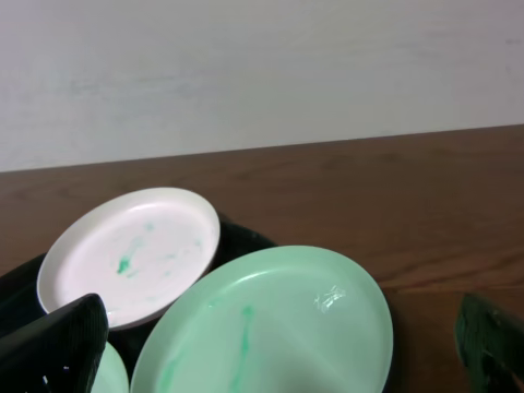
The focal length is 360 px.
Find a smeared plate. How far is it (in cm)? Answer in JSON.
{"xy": [276, 328], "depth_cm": 27.1}
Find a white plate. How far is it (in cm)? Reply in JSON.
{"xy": [131, 254], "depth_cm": 37.4}
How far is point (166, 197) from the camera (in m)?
0.422
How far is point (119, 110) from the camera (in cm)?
61.1
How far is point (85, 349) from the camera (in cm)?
8.6
